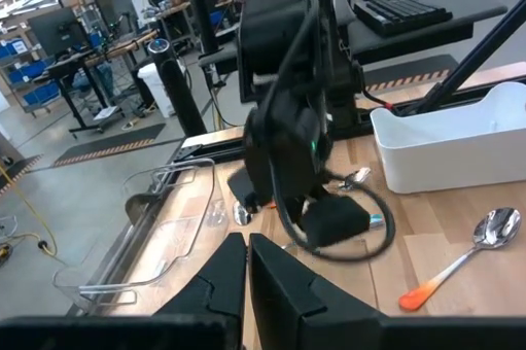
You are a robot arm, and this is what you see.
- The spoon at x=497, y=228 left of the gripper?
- Nope.
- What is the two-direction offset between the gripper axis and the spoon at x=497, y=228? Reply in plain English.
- In the end effector's frame, pointing the fingers straight at the spoon at x=497, y=228 calls for a shift of 29.6cm to the right and 10.8cm down.
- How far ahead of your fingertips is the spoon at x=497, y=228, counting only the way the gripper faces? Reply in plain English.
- Depth-wise, along the approach, the spoon at x=497, y=228 lies in front of the fingers by 22.8cm.
